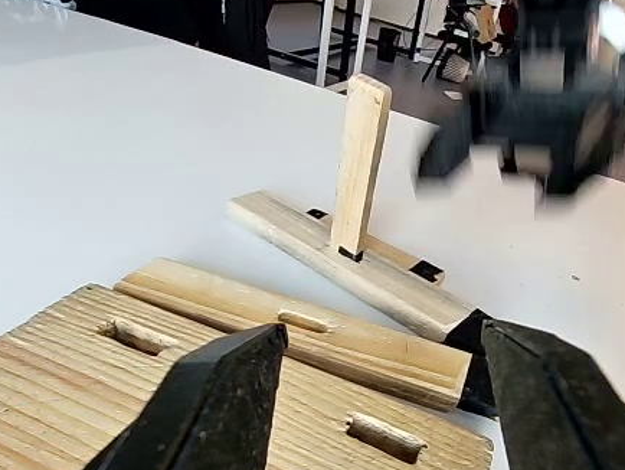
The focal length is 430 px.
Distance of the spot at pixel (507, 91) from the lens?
21.8 cm.
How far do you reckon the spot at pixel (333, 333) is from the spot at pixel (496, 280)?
17.2 cm.
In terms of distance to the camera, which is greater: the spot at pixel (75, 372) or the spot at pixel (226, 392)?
The spot at pixel (75, 372).
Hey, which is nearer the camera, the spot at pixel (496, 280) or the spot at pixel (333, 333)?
The spot at pixel (333, 333).
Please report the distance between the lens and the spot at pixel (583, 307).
32.7 cm.
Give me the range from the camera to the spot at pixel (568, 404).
5.6 cm.
